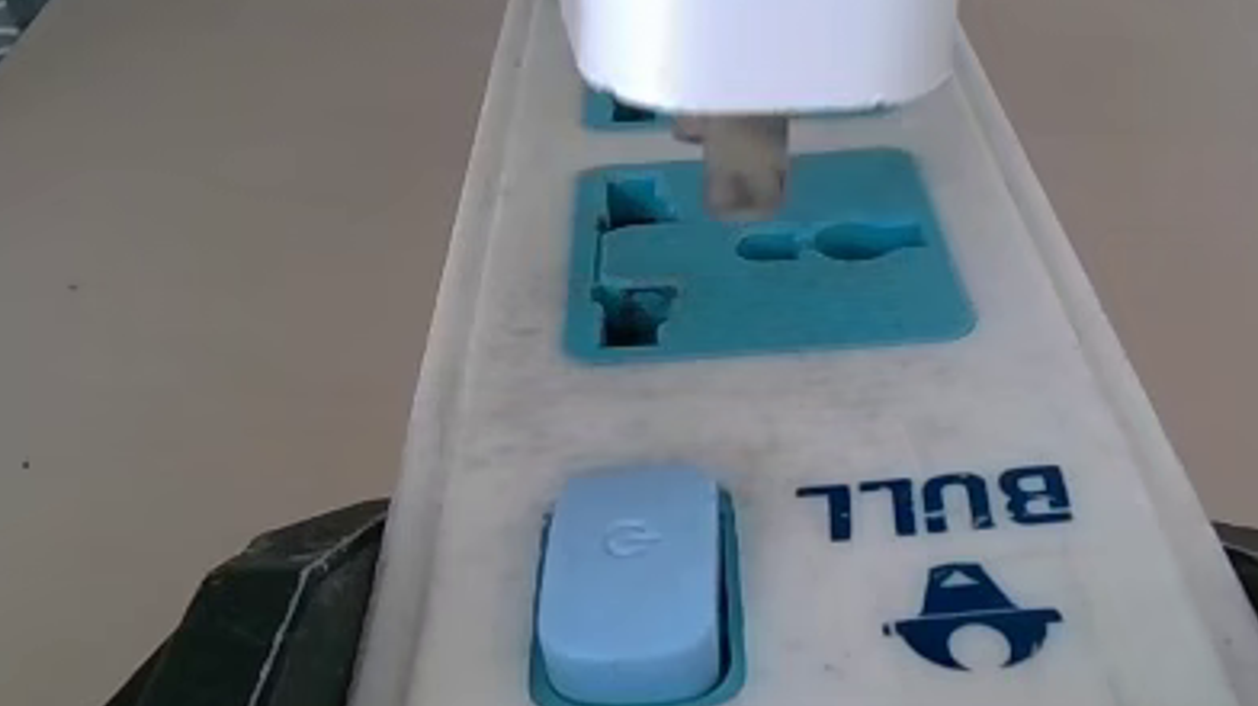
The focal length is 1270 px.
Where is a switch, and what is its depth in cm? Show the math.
Position in the image: (627, 620)
Edges: (540, 587), (723, 587)
Size in the image = 723 - 540 = 183 px
True size ≈ 1.1 cm
Depth = focal length · true size / size in the image = 1270 · 1.1 / 183 = 7.6 cm
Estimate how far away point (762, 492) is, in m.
0.085
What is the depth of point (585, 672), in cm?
7.1
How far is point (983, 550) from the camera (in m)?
0.080
